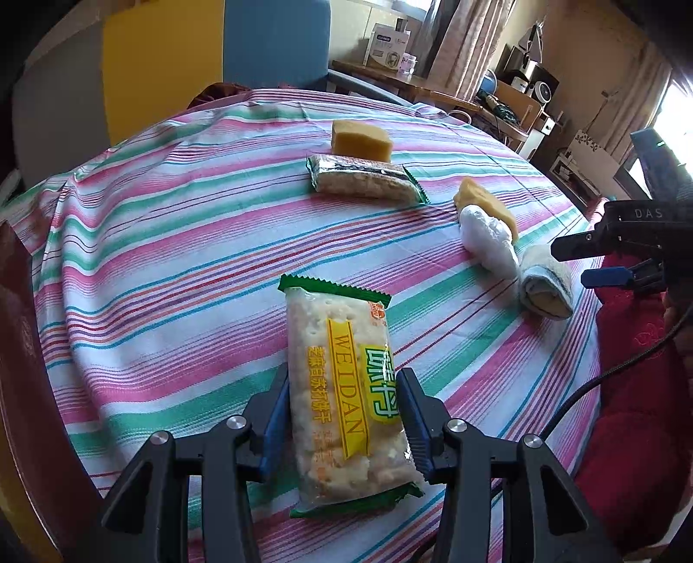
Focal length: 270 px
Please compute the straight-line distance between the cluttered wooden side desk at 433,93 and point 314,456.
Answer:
I get 1071 mm.
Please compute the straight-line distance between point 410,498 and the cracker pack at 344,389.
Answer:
I get 65 mm.
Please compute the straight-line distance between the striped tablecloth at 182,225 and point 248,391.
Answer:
I get 132 mm.
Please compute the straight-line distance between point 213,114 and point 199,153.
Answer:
I get 92 mm.
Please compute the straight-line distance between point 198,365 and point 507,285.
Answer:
I get 232 mm.
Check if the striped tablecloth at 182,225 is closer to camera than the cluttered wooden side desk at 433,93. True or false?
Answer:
true
